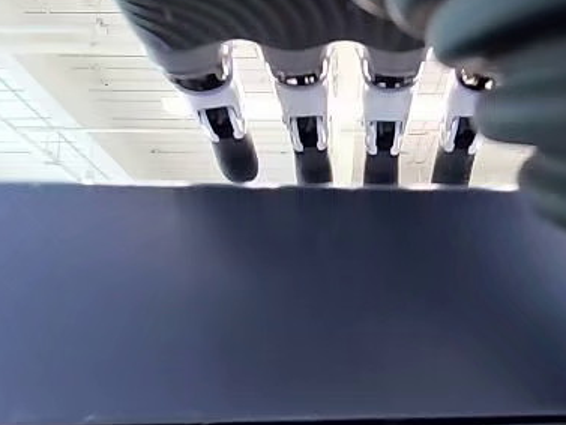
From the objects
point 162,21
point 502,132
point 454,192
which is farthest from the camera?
point 454,192

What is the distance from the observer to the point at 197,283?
0.323 feet

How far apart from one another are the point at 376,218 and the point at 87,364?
65 millimetres

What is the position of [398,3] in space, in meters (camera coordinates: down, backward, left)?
(-0.028, -0.065, -0.016)

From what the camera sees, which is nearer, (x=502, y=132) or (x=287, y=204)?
(x=502, y=132)

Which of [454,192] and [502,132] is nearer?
[502,132]

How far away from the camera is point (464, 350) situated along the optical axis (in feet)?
0.29

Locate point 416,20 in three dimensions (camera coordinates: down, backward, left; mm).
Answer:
(-27, -66, -19)

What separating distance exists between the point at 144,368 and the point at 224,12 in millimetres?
65

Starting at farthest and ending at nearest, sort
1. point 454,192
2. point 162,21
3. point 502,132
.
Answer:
point 454,192 > point 162,21 > point 502,132

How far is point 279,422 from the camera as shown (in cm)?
8.5

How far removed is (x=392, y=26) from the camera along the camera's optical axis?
8.3 centimetres

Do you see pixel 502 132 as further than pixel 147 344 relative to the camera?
No

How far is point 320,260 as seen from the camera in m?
0.10

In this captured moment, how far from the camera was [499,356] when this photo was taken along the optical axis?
0.282ft

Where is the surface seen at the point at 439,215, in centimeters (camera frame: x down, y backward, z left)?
(0.0, -10.1, -3.6)

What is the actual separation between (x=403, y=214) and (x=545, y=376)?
0.05m

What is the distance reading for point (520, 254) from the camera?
0.310 feet

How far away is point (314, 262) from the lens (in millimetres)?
99

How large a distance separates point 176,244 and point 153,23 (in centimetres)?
4.1

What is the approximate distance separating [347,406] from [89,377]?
0.05 metres

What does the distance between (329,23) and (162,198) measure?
1.97 inches

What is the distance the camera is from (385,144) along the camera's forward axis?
0.447 ft
